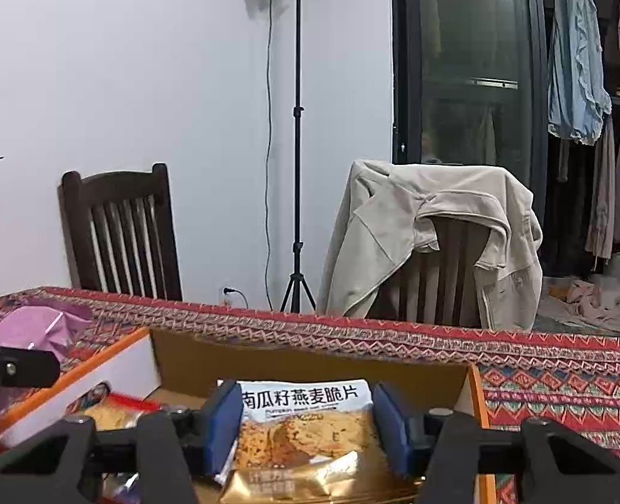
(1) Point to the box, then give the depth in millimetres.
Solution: (308, 362), 400 millimetres
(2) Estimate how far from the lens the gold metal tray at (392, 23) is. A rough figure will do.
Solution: I don't see any gold metal tray in this image.
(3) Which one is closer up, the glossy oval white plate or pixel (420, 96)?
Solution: I can't tell, because I don't see any glossy oval white plate.
